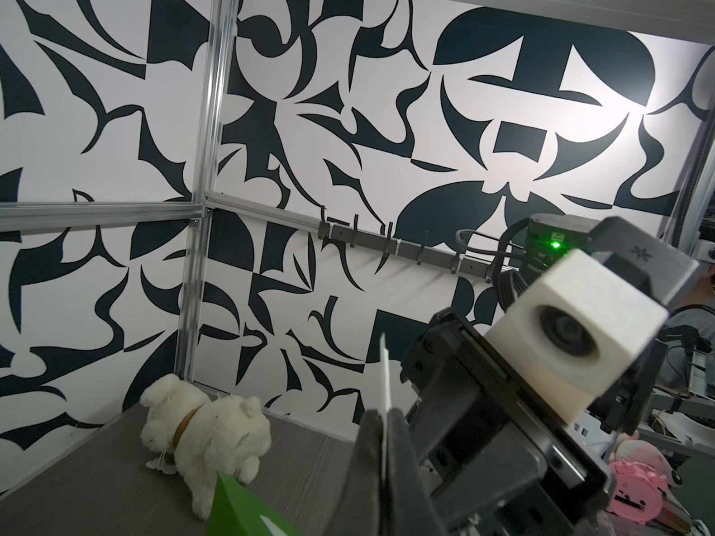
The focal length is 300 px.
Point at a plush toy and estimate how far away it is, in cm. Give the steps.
Pixel: (207, 438)
Edges: (152, 383), (251, 480)
Apparent size = sqrt((251 - 152)**2 + (480 - 383)**2) = 139 px
True size ~ 24.5 cm
Depth = focal length * true size / apparent size = 300 * 24.5 / 139 = 52.9 cm
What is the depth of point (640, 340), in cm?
8.6
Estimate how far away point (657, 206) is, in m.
0.60
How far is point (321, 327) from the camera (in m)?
0.77
